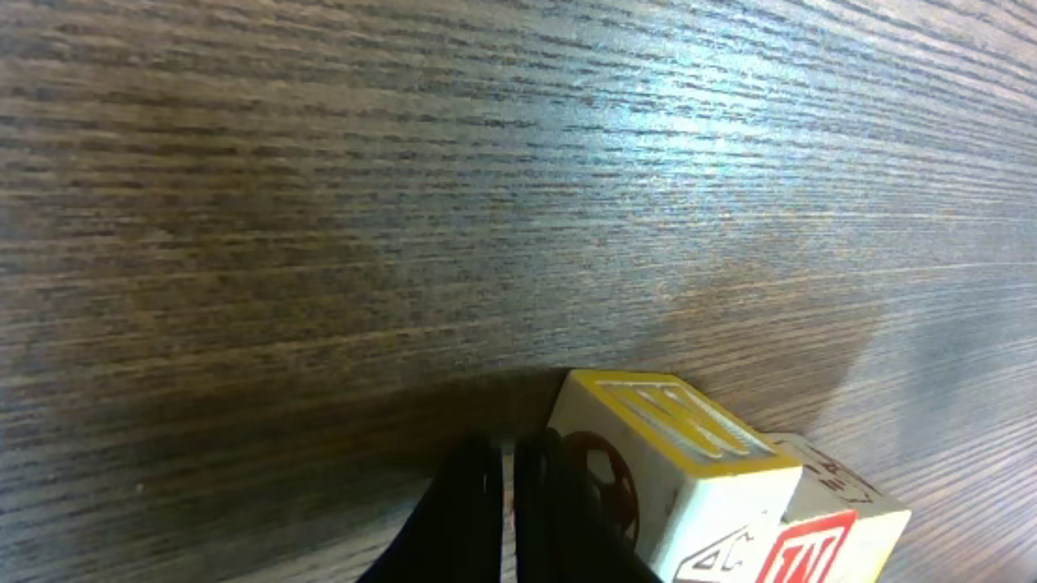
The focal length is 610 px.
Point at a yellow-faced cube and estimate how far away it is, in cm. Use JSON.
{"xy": [694, 478], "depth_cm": 8.1}
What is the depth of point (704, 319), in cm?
11.9
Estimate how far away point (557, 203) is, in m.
0.090
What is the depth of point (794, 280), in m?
0.131
